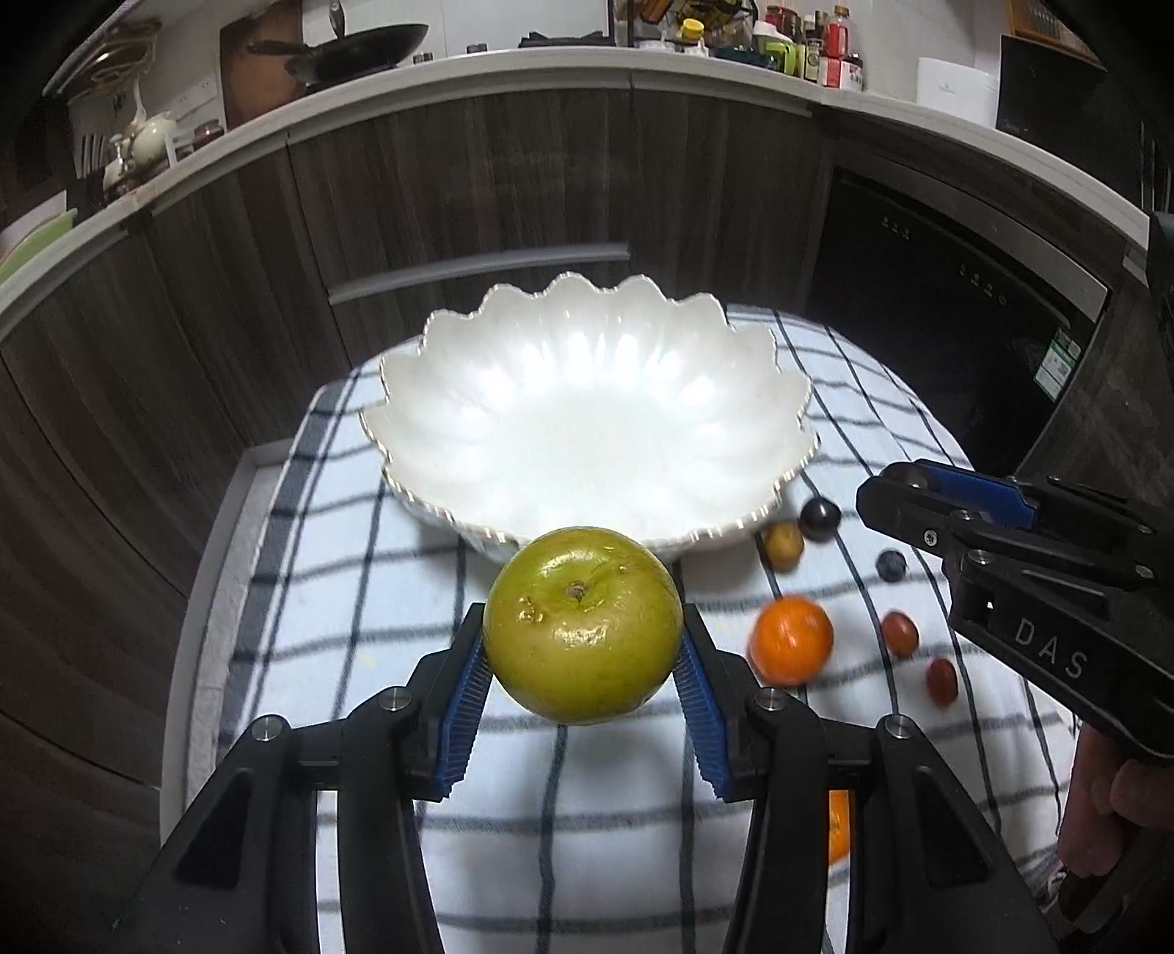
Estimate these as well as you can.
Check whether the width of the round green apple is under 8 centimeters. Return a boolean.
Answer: True
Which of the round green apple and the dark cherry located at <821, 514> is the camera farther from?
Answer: The dark cherry.
